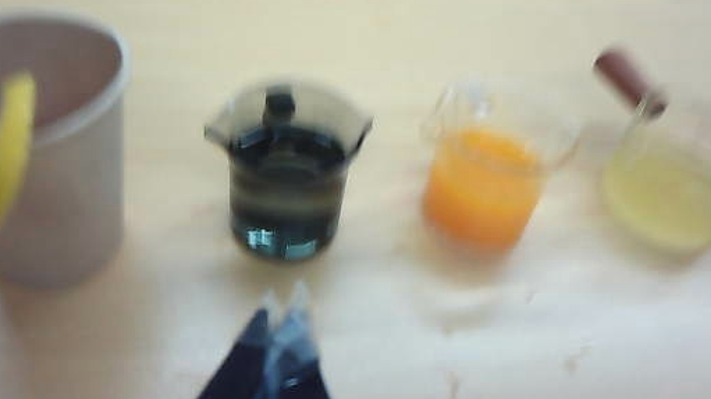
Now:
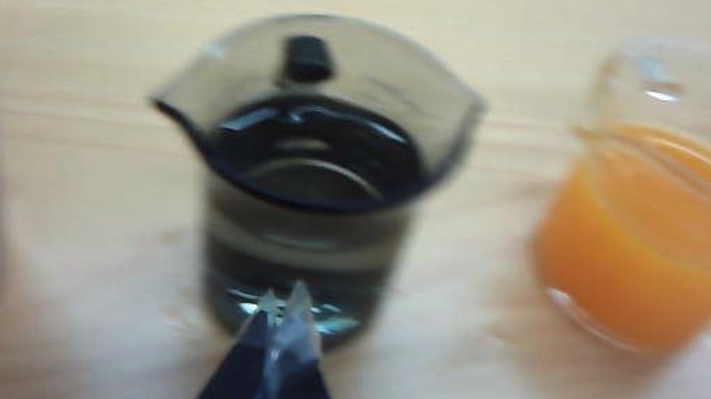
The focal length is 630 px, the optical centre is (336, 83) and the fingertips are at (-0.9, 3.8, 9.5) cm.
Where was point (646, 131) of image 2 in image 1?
[468, 133]
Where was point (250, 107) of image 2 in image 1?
[253, 133]
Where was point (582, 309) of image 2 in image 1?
[447, 231]
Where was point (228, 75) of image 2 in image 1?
[240, 116]
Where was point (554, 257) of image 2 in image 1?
[430, 205]
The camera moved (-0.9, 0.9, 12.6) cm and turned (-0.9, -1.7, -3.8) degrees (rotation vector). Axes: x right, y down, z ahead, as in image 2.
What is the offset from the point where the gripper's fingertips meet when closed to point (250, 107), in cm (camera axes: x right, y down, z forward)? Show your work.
Match in image 1: (253, 133)
Lens distortion: small
Corrected for the turn = (253, 133) rotated by (0.9, 1.7, 3.8) degrees = (269, 118)
Shift in x = 269 - 250 = 19 px
Pixels from centre = 269 - 336 = -67 px
Depth = (focal length * move right - pixels from centre * move ahead) / shift = (630 * (-0.9) - (-67) * 12.6) / 19 = (-567 - (-844.2)) / 19 = 277.2 / 19 = 14.6 cm
Right of the camera = (x - centre x) * depth / focal length = (250 - 336) * 14.6 / 630 = -2.0 cm
Down from the camera = (y - centre y) * depth / focal length = (107 - 83) * 14.6 / 630 = 0.6 cm
From the fingertips = (right, down, depth) - fingertips = (-2.0, 0.6, 14.6) - (-0.9, 3.8, 9.5) = (-1.1, -3.2, 5.1) cm
Between the fingers? no
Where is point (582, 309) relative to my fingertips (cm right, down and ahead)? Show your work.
Match in image 1: (447, 231)
Lens distortion: small
Corrected for the turn = (447, 231) rotated by (0.9, 1.7, 3.8) degrees = (456, 229)
Shift in x = 456 - 582 = -126 px
Pixels from centre = 456 - 336 = 120 px
Depth = (focal length * move right - pixels from centre * move ahead) / shift = (630 * (-0.9) - 120 * 12.6) / (-126) = (-567 - 1512) / (-126) = -2079 / (-126) = 16.5 cm
Right of the camera = (x - centre x) * depth / focal length = (582 - 336) * 16.5 / 630 = 6.4 cm
Down from the camera = (y - centre y) * depth / focal length = (309 - 83) * 16.5 / 630 = 5.9 cm
From the fingertips = (right, down, depth) - fingertips = (6.4, 5.9, 16.5) - (-0.9, 3.8, 9.5) = (7.3, 2.1, 7.0) cm
Between the fingers? no
